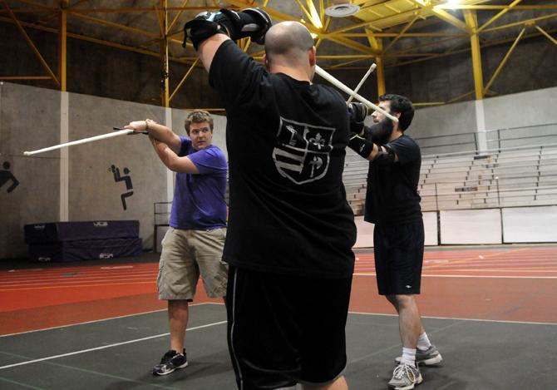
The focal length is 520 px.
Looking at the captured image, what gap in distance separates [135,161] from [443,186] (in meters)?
11.2

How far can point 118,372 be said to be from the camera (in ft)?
11.7

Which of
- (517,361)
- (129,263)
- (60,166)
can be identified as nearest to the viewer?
(517,361)

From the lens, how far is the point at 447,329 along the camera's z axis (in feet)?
14.8

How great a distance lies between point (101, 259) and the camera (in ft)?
52.5

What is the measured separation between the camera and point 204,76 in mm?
24328

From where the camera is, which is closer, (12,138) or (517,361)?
(517,361)

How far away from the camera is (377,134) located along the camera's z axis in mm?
3701

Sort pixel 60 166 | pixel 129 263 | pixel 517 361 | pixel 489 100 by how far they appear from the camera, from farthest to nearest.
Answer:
pixel 489 100, pixel 60 166, pixel 129 263, pixel 517 361

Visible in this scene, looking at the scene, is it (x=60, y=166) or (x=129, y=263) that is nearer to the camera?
(x=129, y=263)

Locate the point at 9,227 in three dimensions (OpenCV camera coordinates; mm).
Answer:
(-8381, 1010, 16312)

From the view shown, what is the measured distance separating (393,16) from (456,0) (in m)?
2.39

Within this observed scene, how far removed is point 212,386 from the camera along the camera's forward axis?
3266 millimetres

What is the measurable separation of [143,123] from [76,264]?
1242cm

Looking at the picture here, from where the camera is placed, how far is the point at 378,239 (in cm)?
354

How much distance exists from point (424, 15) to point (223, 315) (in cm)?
1851

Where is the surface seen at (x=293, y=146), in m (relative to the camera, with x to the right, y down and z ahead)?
(0.05, -0.16, 1.77)

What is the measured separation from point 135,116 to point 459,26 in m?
13.2

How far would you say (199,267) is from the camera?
3.96 meters

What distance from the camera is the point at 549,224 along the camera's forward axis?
1456cm

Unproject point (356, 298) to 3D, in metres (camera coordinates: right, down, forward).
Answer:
(0.98, 1.30, 6.59)

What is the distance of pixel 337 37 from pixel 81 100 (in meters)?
10.3

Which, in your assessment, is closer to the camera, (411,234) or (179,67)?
(411,234)
